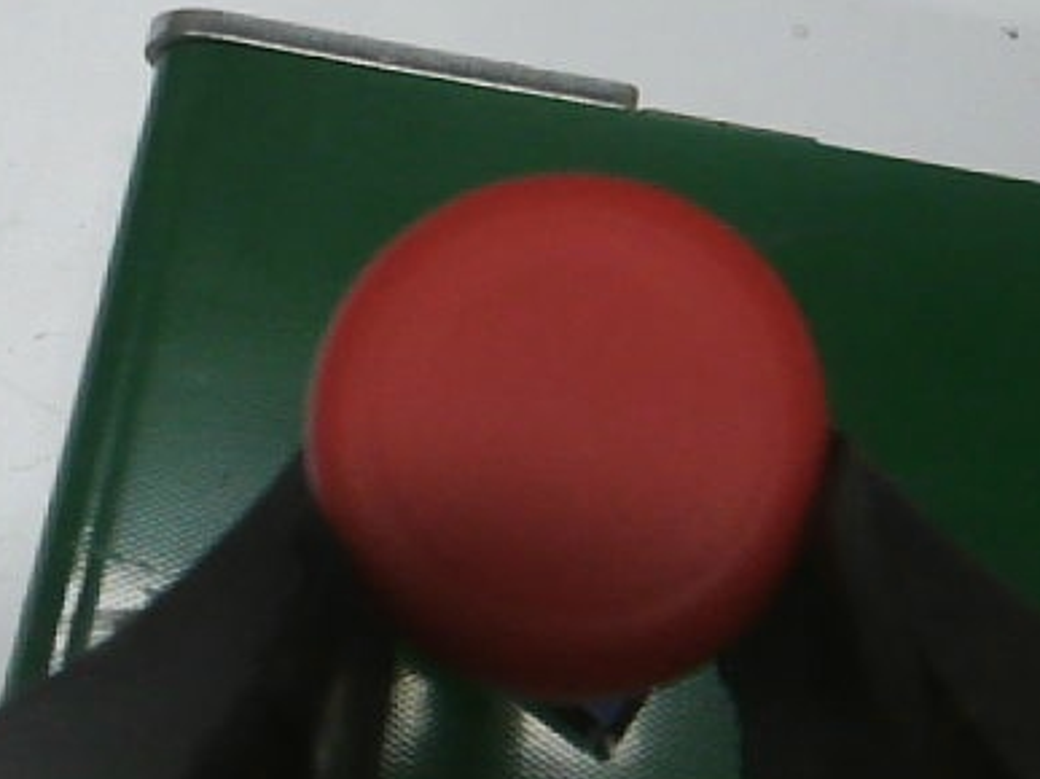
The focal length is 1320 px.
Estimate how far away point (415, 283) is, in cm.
10.3
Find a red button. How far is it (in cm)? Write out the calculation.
Pixel: (571, 412)
Endpoints: (367, 571), (785, 293)
Apparent size = sqrt((785 - 367)**2 + (571 - 293)**2) = 502 px
True size ~ 3.9 cm
Distance = focal length * true size / apparent size = 1320 * 3.9 / 502 = 10.3 cm
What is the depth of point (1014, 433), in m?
0.218
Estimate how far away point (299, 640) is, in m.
0.082
